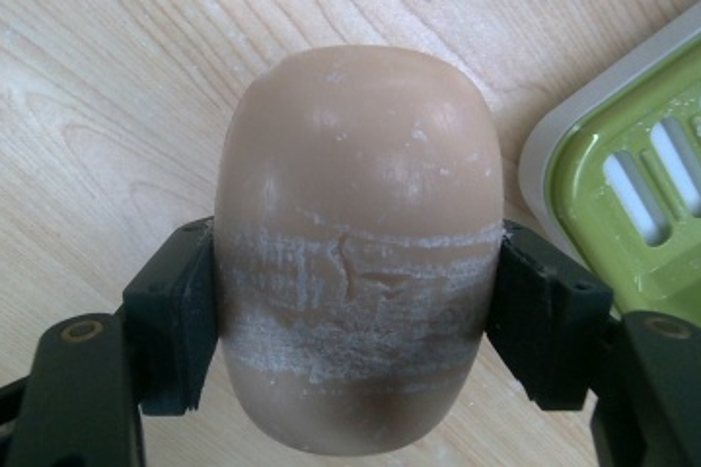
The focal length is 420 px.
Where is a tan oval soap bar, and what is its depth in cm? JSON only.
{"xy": [359, 242], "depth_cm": 7.0}
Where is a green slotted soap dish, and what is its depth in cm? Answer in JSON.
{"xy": [661, 183], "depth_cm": 14.8}
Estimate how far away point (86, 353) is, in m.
0.061
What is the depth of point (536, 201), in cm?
13.8
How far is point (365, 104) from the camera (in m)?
0.067
